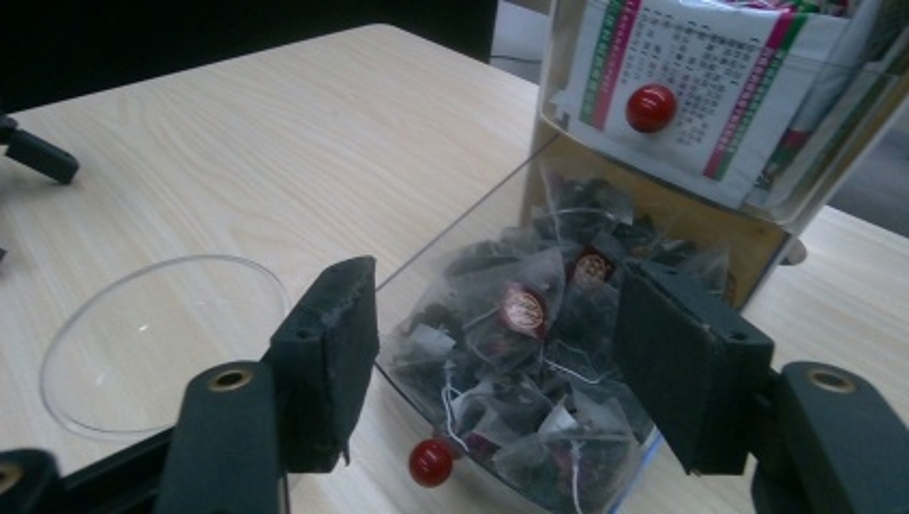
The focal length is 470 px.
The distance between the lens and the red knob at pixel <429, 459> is 6.9 inches.
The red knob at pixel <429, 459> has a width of 0.6 inches.
